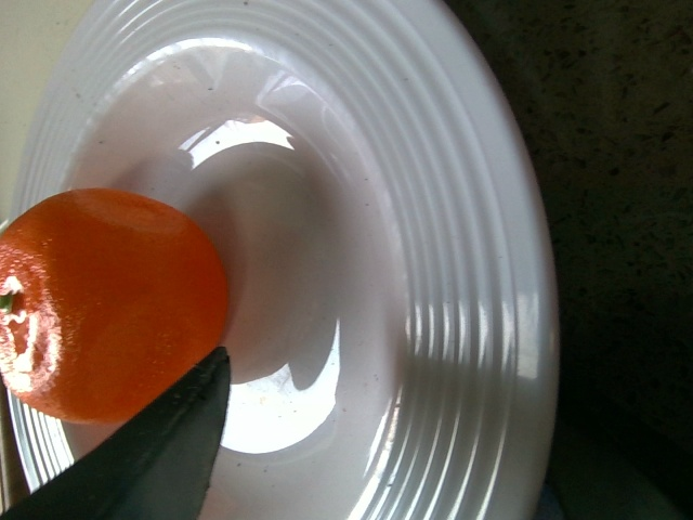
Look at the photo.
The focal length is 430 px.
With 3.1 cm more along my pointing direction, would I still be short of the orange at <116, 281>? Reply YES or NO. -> NO
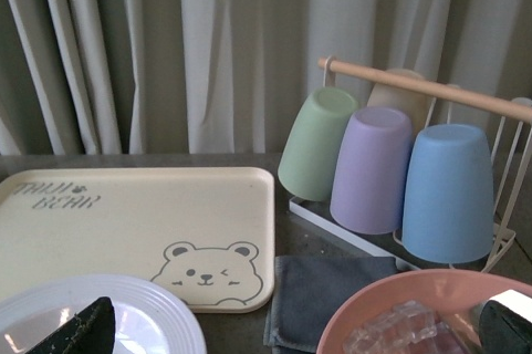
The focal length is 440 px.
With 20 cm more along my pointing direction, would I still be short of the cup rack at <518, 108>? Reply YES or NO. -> YES
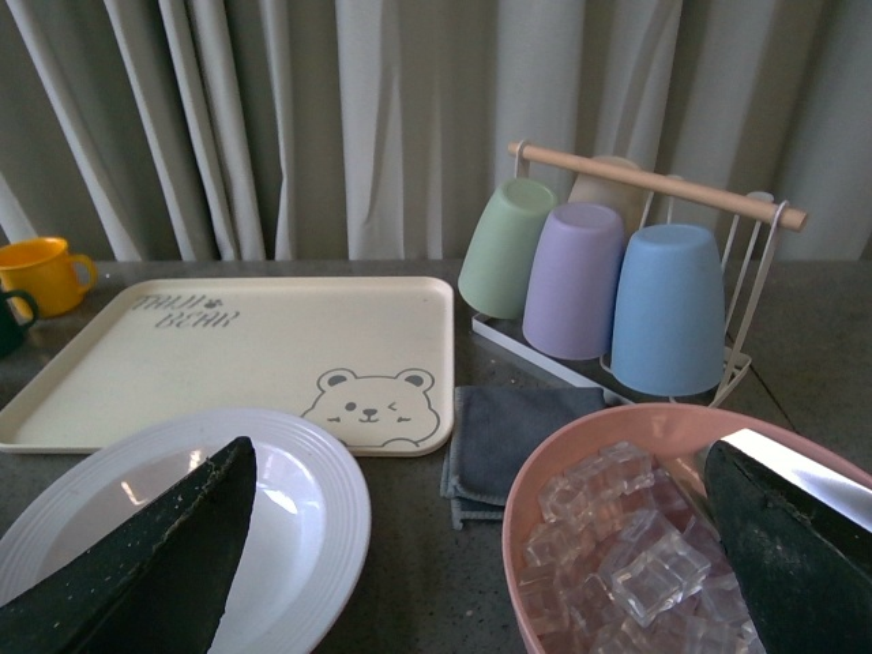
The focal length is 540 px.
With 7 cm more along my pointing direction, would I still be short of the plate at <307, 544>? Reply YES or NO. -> YES
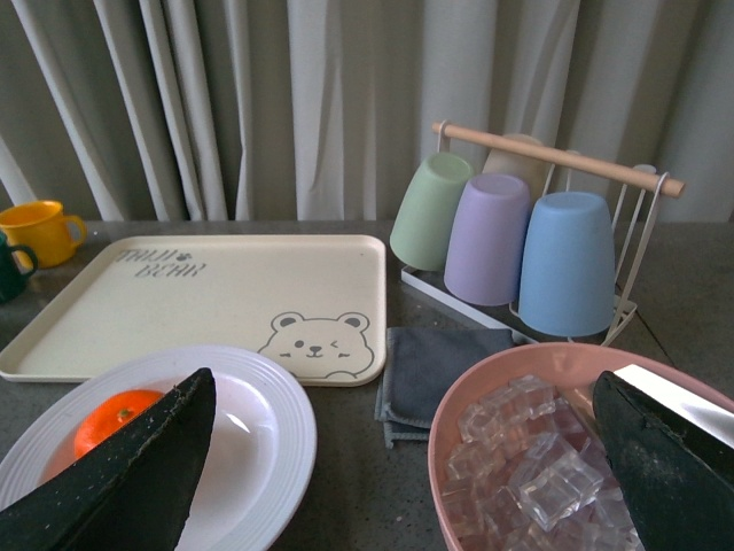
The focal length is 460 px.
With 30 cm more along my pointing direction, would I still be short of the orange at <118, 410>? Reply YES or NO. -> NO
